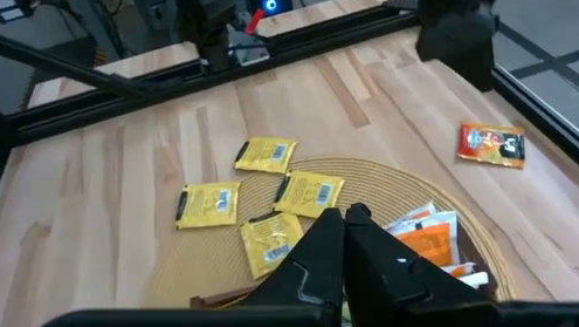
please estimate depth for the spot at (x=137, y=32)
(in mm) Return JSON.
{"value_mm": 2540}

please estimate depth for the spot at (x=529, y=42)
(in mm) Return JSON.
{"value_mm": 1974}

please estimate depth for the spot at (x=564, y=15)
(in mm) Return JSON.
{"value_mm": 2085}

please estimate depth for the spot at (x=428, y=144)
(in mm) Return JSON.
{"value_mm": 479}

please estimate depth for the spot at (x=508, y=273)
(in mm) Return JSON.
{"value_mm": 350}

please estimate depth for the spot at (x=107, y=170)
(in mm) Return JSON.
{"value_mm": 558}

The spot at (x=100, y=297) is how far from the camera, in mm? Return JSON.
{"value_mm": 420}

